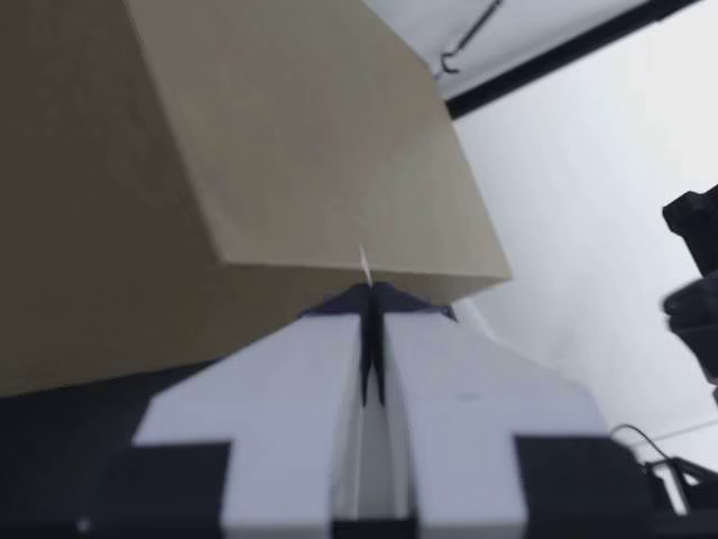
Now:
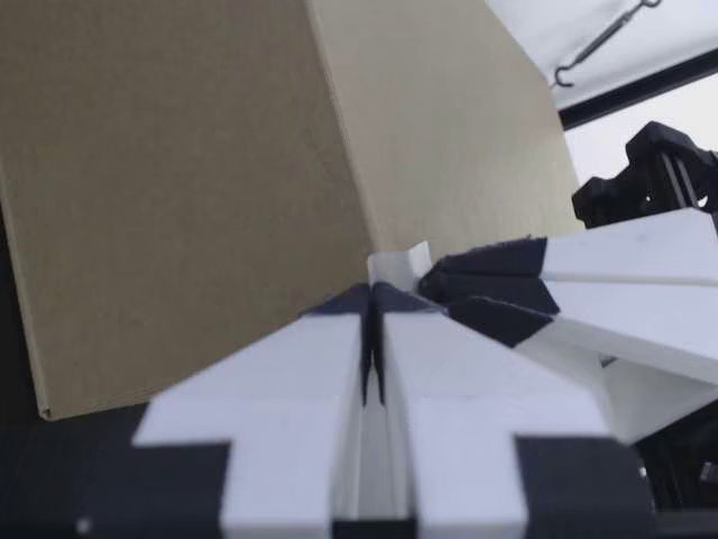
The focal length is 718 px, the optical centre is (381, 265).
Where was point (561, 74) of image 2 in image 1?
[446, 61]
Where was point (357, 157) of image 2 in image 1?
[185, 131]
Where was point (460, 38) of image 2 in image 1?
[317, 25]
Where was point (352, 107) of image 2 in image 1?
[180, 85]
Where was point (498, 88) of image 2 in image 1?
[364, 72]
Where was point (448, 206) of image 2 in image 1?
[297, 177]
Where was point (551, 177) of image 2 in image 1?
[429, 156]
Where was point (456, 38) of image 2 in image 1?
[311, 25]
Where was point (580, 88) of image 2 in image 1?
[467, 73]
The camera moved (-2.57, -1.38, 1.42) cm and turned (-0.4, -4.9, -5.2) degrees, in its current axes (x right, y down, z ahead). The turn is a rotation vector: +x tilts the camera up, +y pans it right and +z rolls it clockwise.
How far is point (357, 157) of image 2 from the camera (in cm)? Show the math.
In image 1: (185, 131)
Lens distortion: small
Corrected for the turn = (185, 131) rotated by (0.4, 4.9, 5.2) degrees = (262, 114)
Shift in x = 262 - 357 = -95 px
Pixels from centre = 262 - 381 = -119 px
Depth = (focal length * move right - pixels from centre * move ahead) / shift = (718 * (-2.57) - (-119) * 1.42) / (-95) = (-1845.26 - (-168.98)) / (-95) = -1676.28 / (-95) = 17.6 cm
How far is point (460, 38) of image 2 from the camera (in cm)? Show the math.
In image 1: (317, 25)
Lens distortion: small
Corrected for the turn = (317, 25) rotated by (0.4, 4.9, 5.2) degrees = (401, 18)
Shift in x = 401 - 460 = -59 px
Pixels from centre = 401 - 381 = 20 px
Depth = (focal length * move right - pixels from centre * move ahead) / shift = (718 * (-2.57) - 20 * 1.42) / (-59) = (-1845.26 - 28.4) / (-59) = -1873.66 / (-59) = 31.8 cm
